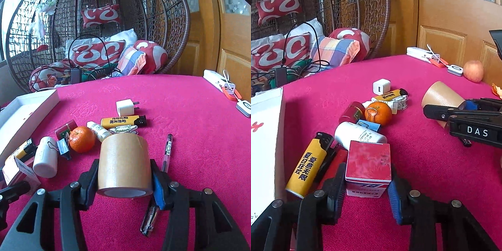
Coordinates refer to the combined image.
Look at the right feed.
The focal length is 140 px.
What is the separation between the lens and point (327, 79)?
36.6cm

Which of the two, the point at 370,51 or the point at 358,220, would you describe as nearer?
the point at 358,220

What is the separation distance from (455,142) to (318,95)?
0.944ft

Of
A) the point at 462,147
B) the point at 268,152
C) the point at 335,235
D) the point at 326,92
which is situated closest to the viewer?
the point at 335,235

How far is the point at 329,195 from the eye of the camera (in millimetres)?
72

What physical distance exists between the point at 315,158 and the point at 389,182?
0.264 ft

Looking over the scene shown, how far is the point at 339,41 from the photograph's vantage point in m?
0.483

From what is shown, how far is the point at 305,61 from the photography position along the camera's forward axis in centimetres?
58.9

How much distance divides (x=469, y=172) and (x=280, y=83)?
0.517 m

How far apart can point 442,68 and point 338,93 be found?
41.9cm

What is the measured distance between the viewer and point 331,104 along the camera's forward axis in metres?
0.264

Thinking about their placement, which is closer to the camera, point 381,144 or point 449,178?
point 381,144

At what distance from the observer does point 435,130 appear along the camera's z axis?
21.7cm

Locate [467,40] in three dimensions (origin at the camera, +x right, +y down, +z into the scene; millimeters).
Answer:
(377, -353, 413)

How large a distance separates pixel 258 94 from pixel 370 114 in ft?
1.236

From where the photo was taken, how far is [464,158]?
0.565 feet

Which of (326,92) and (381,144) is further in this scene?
(326,92)

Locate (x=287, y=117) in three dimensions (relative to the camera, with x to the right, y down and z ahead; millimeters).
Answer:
(-170, -19, 234)

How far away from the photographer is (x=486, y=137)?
3.64 inches

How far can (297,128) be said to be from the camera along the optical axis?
0.210 m

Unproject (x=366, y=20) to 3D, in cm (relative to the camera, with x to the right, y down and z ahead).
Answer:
(-3.8, -55.4, 59.5)

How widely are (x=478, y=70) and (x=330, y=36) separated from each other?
63.6 cm

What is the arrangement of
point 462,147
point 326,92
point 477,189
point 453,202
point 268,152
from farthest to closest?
point 326,92 → point 462,147 → point 268,152 → point 477,189 → point 453,202
